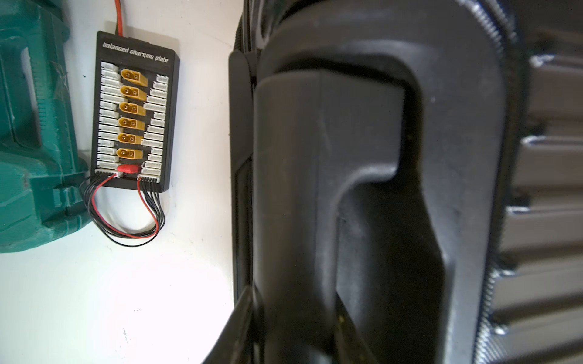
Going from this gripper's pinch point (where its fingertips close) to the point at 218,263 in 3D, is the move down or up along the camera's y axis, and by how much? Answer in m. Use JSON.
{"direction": "down", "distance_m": 0.048}

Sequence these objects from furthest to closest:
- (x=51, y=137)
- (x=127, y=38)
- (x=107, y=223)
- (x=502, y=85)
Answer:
(x=107, y=223) > (x=127, y=38) > (x=51, y=137) > (x=502, y=85)

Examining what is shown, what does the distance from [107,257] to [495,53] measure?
34.0cm

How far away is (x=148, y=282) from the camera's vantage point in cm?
24.4

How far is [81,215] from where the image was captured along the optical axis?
19.8cm

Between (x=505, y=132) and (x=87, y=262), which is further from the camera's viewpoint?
(x=87, y=262)

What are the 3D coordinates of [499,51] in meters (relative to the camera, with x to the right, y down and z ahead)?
(0.066, -0.038, 0.063)

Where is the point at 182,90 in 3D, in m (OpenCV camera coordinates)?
(-0.119, -0.093, 0.225)

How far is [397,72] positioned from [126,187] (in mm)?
254

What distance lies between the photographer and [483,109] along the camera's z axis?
0.066 metres

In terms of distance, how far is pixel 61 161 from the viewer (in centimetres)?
18.0

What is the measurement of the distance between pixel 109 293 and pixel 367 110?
32.5 cm

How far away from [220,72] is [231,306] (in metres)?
0.275

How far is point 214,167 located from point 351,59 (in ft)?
0.697

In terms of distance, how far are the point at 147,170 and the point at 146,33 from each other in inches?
5.25

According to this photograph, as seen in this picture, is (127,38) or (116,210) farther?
(116,210)

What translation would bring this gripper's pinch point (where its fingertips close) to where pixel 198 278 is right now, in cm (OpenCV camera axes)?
(-11.6, 6.6, 16.1)

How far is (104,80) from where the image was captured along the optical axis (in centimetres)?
19.5

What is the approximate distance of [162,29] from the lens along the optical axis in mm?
213

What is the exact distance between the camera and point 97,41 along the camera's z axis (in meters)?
0.190

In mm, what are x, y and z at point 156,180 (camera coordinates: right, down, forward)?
(-142, 0, 216)

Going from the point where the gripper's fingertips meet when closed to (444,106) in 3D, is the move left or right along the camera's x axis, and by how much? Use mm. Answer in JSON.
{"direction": "right", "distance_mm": 49}

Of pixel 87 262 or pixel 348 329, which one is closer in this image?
pixel 348 329

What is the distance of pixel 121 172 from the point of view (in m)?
0.210

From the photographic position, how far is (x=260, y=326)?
70 millimetres

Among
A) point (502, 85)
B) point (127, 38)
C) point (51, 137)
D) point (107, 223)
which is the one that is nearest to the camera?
point (502, 85)

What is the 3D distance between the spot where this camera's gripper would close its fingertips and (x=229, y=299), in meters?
0.215
